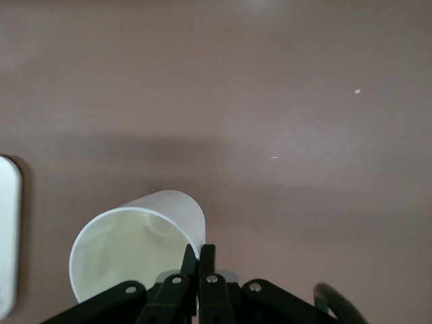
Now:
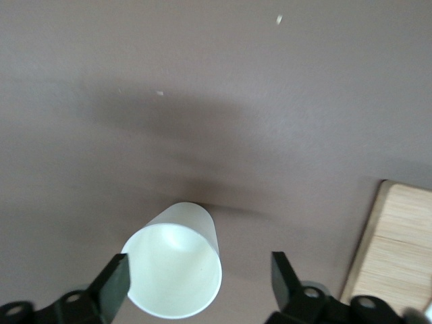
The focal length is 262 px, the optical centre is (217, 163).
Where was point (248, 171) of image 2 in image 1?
[351, 208]
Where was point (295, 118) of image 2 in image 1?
[382, 162]
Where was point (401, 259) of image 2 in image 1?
out of view
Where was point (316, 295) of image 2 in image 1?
on the gripper
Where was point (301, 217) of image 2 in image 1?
[400, 239]
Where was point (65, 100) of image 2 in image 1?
[199, 174]
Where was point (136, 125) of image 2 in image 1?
[257, 185]
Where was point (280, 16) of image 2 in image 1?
[358, 90]
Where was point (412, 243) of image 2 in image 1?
out of view
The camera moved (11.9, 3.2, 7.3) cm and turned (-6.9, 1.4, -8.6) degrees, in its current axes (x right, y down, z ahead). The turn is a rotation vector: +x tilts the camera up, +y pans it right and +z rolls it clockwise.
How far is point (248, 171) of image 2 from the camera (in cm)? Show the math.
In image 1: (351, 208)
Lens distortion: small
With the camera's turn undone = (351, 208) rotated by (6.9, -1.4, 8.6) degrees = (335, 194)
Parallax in x = 335 - 248 = 87 px
Pixels from centre = 335 - 217 = 118 px
Depth = (focal length × move right - pixels from centre × move ahead) / parallax = (262 × 11.9 - 118 × 7.3) / 87 = (3117.8 - 861.4) / 87 = 2256.4 / 87 = 25.9 cm
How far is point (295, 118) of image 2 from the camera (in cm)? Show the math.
In image 1: (382, 162)
Lens distortion: small
With the camera's turn undone = (382, 162) rotated by (6.9, -1.4, 8.6) degrees = (374, 155)
Parallax in x = 374 - 295 = 79 px
Pixels from centre = 374 - 217 = 157 px
Depth = (focal length × move right - pixels from centre × move ahead) / parallax = (262 × 11.9 - 157 × 7.3) / 79 = (3117.8 - 1146.1) / 79 = 1971.7 / 79 = 25.0 cm
